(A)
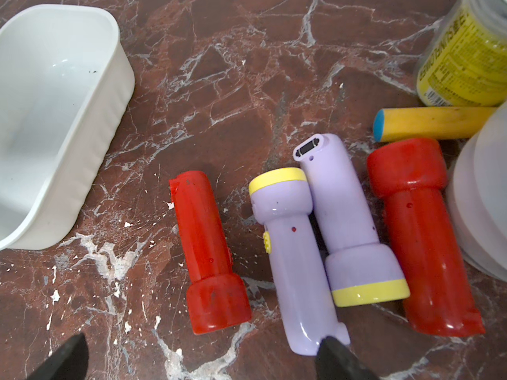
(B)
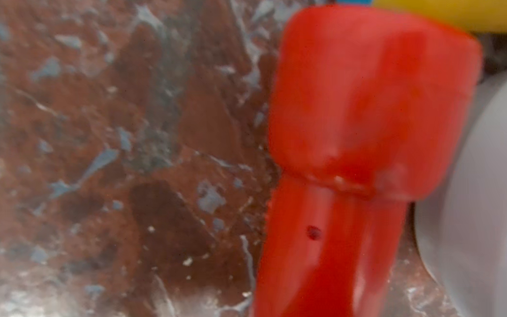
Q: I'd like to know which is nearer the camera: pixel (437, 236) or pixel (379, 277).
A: pixel (379, 277)
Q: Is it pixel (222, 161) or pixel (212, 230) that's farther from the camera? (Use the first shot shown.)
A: pixel (222, 161)
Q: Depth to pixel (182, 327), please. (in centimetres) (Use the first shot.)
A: 21.5 centimetres
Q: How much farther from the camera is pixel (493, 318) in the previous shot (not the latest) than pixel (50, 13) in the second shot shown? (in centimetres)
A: 13.4 centimetres
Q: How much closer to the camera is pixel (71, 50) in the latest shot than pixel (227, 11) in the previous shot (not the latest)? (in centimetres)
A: 23.8 centimetres
